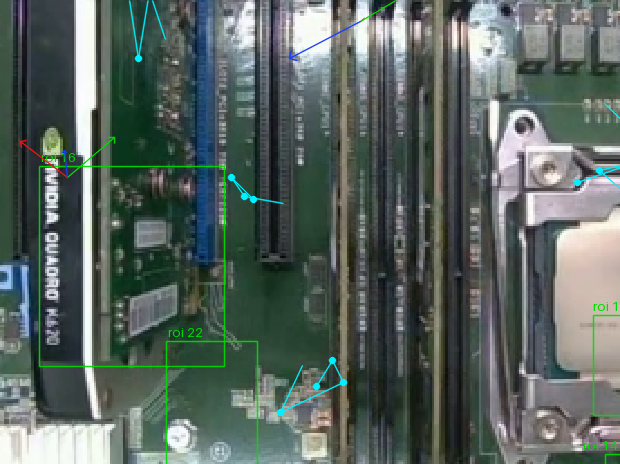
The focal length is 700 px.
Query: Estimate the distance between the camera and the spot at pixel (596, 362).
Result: roughly 179 mm
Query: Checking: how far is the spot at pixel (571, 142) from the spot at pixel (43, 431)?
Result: roughly 158 mm
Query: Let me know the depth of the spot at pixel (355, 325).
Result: roughly 187 mm
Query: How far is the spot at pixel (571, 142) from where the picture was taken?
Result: roughly 186 mm
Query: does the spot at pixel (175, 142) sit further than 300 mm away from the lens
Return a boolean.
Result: false
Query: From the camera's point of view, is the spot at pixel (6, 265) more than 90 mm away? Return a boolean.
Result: true
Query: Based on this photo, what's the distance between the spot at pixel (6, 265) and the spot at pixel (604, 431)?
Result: roughly 159 mm
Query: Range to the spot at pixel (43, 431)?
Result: roughly 187 mm
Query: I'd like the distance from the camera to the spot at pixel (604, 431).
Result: roughly 181 mm
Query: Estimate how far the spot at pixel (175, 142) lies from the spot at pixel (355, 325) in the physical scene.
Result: roughly 67 mm
